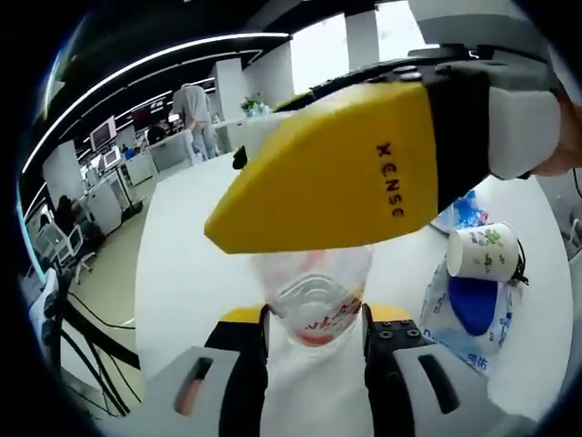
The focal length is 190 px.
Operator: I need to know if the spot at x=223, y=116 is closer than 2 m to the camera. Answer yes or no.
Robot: No
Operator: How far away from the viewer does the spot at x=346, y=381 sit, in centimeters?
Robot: 12.2 cm
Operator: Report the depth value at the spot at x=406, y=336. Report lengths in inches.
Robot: 2.7 in
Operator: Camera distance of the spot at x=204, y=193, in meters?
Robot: 0.433 m
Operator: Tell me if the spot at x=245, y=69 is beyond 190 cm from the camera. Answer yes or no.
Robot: Yes
